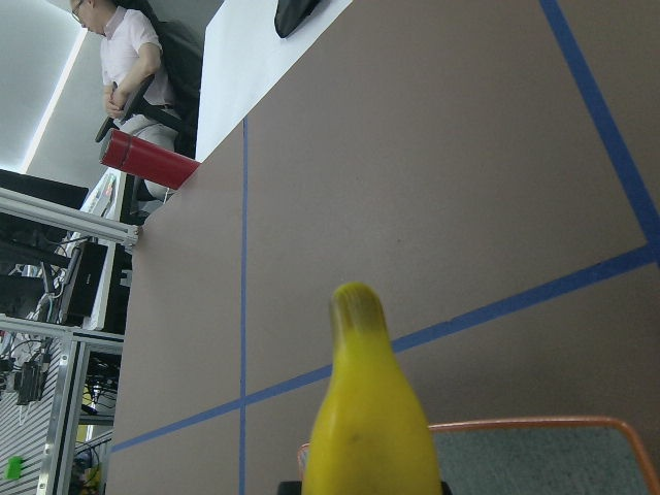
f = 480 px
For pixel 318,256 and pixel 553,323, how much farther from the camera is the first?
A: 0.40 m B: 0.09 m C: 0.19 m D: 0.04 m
C
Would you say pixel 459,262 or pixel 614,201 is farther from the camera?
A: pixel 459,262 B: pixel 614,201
A
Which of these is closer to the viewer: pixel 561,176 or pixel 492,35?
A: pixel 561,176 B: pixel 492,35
A
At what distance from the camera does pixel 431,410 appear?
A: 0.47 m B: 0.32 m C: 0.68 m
B
